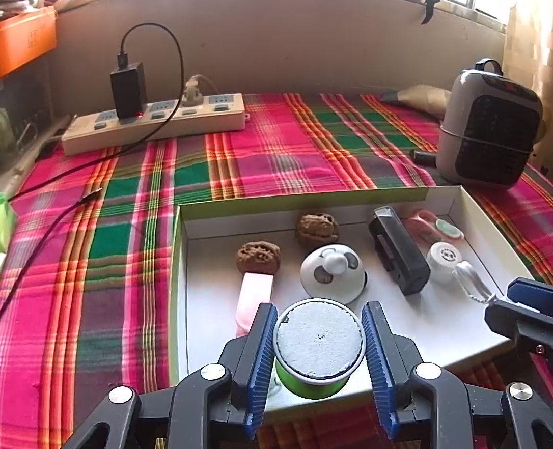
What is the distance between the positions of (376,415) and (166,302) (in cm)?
15.0

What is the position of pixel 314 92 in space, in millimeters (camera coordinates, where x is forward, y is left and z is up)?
(504, -61, 227)

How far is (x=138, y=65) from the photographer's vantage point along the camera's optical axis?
335 mm

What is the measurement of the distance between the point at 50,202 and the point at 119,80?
0.168 m

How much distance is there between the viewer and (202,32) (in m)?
0.444

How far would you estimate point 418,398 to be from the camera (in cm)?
6.7

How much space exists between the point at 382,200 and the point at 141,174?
24.3 cm

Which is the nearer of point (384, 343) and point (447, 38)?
point (384, 343)

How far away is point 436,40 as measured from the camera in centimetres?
47.8

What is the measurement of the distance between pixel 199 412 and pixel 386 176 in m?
0.305

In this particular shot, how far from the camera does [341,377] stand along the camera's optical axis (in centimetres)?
9.5

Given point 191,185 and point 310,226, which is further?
point 191,185

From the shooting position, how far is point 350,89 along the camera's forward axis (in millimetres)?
528

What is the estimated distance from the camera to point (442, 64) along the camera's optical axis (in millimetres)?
511

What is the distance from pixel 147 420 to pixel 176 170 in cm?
28.2

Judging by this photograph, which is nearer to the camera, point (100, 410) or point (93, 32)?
point (100, 410)

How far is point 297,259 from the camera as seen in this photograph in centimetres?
22.7

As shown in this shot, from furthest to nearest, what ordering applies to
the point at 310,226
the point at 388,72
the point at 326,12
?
the point at 388,72 → the point at 326,12 → the point at 310,226

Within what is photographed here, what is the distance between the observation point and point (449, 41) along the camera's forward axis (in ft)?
1.574

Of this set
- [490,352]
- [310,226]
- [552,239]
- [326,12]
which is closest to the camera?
[490,352]

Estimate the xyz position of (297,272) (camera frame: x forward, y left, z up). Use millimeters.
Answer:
(219, -14, -34)

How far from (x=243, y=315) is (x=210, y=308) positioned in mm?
40

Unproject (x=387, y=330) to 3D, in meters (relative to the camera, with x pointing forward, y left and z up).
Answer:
(0.094, -0.036, -0.035)
